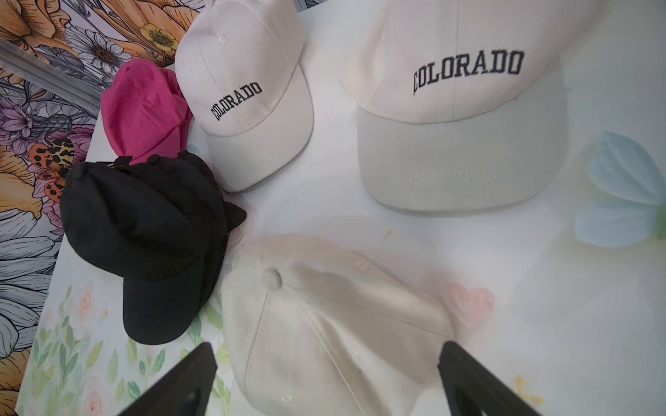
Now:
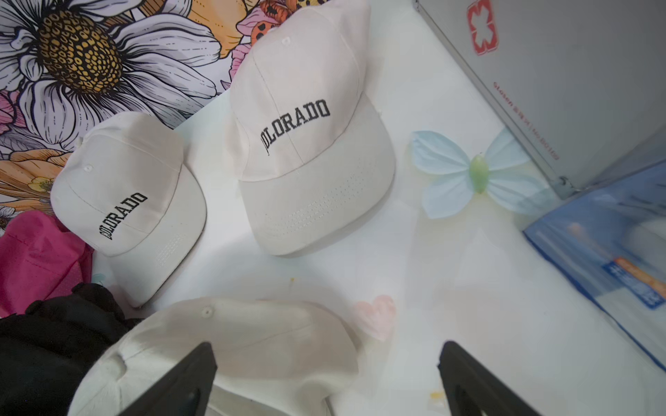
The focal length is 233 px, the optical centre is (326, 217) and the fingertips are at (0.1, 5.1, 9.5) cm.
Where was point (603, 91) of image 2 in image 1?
out of view
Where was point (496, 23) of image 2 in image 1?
out of view
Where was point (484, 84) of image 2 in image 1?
out of view
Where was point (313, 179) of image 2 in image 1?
[456, 142]
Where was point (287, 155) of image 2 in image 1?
[439, 104]
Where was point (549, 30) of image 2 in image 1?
out of view
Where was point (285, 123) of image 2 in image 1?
[458, 66]
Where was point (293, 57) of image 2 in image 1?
out of view
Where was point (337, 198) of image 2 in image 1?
[480, 175]
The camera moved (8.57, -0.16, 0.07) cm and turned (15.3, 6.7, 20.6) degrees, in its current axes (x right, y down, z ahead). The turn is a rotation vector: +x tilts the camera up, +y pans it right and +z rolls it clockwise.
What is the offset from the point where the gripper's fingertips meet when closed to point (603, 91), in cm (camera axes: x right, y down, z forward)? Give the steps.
In image 1: out of view, so can't triangulate
Depth by eye ~ 10.8 cm
Right of the camera ~ 12.8 cm
Down from the camera ~ -5.5 cm
From the fingertips = (right, down, depth) - fingertips = (12.8, -5.5, 10.8) - (0.1, 5.1, 9.5) = (12.7, -10.6, 1.3) cm
Between the fingers? no
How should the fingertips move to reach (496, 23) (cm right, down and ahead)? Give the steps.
In image 1: out of view, so can't triangulate
Depth by eye ~ 15.3 cm
Right of the camera ~ 11.1 cm
Down from the camera ~ -11.9 cm
From the fingertips = (right, down, depth) - fingertips = (11.1, -11.9, 15.3) - (0.1, 5.1, 9.5) = (11.0, -17.0, 5.8) cm
Between the fingers? no
